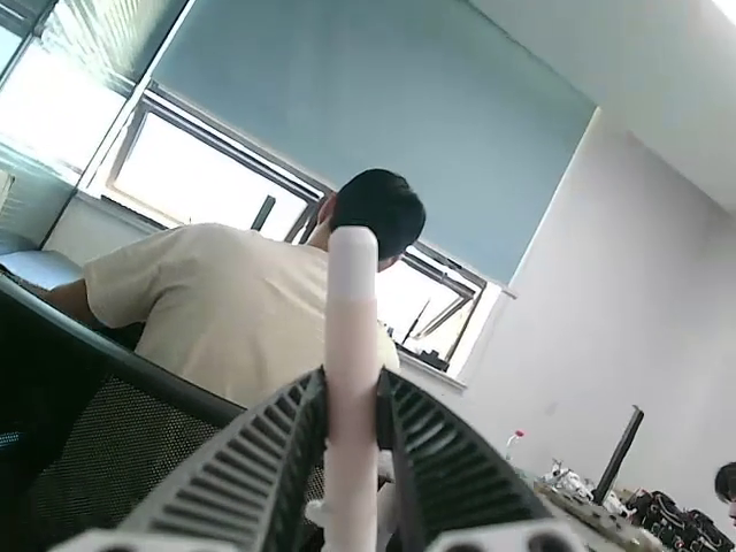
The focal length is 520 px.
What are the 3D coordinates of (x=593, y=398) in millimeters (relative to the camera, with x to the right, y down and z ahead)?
(1181, 639, 2617)

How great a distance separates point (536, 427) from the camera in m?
2.542

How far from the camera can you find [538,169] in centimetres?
241.1

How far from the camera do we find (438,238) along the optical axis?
7.544 ft

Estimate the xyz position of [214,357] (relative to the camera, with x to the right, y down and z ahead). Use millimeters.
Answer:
(-181, 110, 663)

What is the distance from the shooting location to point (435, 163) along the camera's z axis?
2.274 m

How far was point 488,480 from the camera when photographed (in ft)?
0.297

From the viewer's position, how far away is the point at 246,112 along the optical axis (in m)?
2.038

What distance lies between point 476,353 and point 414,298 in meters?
0.402

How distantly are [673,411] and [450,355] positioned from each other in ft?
4.289

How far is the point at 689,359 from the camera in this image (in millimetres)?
2740

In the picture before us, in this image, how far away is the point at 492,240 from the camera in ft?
7.797

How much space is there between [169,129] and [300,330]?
1.609 m

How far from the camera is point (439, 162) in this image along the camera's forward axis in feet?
7.482

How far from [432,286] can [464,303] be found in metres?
0.175

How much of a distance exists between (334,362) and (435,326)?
7.577ft

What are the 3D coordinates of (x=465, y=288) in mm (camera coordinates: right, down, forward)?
(499, 81, 2411)

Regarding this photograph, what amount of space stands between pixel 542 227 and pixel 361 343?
2500 millimetres
